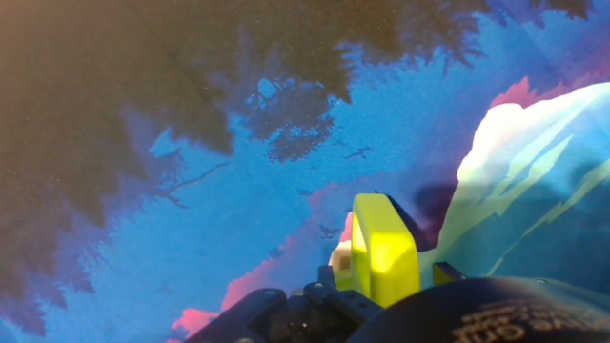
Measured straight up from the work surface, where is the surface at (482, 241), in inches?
Approx. 0.0 inches
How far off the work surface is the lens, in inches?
Approx. 12.7 inches
